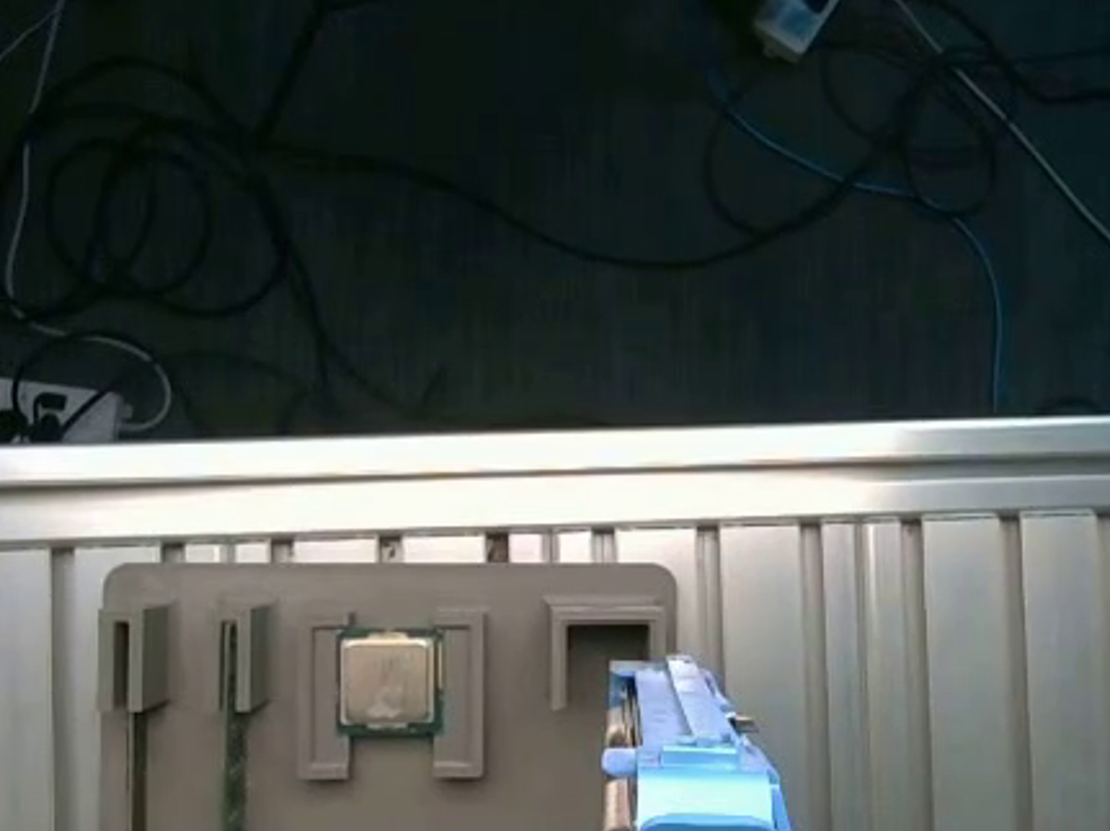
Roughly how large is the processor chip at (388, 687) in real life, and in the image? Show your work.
Actual size ≈ 3.6 cm
Opposite edges: (388, 630), (388, 731)
Size in the image = 731 - 630 = 101 px
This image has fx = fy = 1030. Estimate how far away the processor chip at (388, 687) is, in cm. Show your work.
Depth = focal length · actual size / size in the image = 1030 · 3.6 / 101 = 36.7 cm
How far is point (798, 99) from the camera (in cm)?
121.2
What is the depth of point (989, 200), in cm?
121.9
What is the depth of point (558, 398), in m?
1.189
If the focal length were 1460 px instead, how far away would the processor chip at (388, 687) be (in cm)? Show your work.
Depth = focal length · actual size / size in the image = 1460 · 3.6 / 101 = 52.0 cm
